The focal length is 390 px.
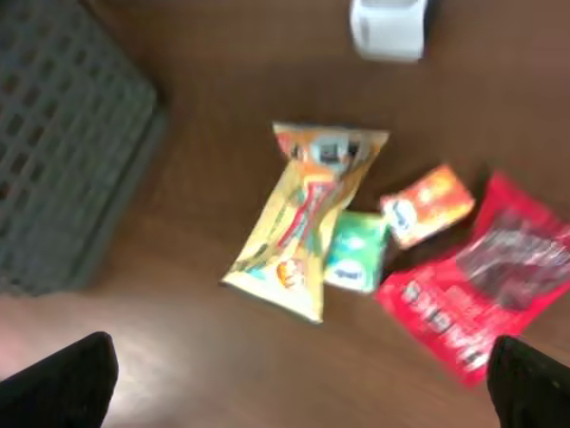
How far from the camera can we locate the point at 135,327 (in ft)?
1.654

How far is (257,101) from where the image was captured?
0.556 m

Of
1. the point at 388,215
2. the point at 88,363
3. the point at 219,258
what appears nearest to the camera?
the point at 88,363

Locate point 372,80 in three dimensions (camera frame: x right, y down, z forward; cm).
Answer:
(11.0, -16.8, 47.8)

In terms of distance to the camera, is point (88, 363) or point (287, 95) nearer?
point (88, 363)

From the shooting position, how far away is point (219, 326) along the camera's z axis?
1.478 ft

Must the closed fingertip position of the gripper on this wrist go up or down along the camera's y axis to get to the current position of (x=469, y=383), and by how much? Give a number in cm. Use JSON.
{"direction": "down", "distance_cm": 10.6}

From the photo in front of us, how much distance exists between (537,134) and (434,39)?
0.576 feet

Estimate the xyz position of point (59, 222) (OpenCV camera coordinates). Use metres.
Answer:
(-0.287, 0.011, 0.502)

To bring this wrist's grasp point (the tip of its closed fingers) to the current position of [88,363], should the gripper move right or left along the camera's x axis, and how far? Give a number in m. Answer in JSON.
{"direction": "left", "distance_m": 0.046}

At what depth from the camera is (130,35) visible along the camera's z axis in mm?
784

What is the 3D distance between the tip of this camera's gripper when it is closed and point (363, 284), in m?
0.282

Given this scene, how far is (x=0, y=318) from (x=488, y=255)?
718 mm

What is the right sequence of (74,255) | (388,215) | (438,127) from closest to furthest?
(388,215) < (438,127) < (74,255)

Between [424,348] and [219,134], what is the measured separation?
0.394m

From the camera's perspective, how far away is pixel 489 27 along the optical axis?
1.411 feet

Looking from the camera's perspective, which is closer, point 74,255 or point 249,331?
point 249,331

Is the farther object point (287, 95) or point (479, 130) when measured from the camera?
point (287, 95)

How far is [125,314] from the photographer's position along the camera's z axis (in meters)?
0.520

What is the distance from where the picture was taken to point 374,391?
0.352 metres

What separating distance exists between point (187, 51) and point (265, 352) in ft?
1.730

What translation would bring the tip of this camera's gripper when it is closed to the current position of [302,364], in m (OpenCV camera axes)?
(0.014, 0.118, 0.296)

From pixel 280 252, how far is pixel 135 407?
0.871 feet

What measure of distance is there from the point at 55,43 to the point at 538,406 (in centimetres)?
53.0

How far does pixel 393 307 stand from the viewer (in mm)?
349

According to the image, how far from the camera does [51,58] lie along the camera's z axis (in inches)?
17.29

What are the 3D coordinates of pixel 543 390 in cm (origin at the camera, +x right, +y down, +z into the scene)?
(5.0, 3.4, 7.2)
